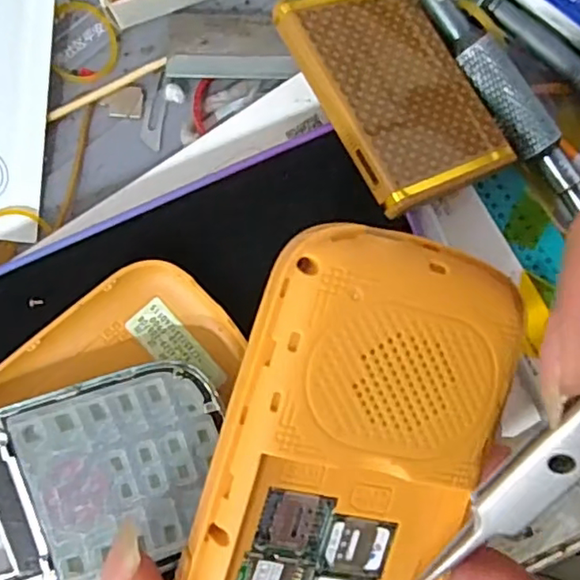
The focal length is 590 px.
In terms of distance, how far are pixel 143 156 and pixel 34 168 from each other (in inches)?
1.26

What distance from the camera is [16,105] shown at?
0.163 meters

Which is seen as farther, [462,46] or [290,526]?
[462,46]

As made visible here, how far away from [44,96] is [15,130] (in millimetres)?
13

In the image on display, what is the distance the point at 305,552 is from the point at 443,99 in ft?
0.374

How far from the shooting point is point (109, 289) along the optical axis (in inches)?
5.96

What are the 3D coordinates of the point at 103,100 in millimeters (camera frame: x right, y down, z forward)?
(-56, -56, 171)

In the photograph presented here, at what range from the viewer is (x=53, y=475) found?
14.7 centimetres

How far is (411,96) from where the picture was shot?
0.152 m

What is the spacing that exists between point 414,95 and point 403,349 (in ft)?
0.250

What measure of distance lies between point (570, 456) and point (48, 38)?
16.5 centimetres

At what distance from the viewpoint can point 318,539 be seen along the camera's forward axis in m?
0.116

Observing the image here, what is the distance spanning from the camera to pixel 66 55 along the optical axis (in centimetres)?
17.1

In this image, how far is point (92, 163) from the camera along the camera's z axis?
171 millimetres

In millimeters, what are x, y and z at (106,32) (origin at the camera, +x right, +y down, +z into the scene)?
(-55, -76, 172)

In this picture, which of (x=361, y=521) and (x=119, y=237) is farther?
(x=119, y=237)

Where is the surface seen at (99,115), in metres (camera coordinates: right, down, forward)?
(-0.058, -0.051, 0.171)

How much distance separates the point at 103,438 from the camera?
0.148 m

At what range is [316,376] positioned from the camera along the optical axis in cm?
10.1
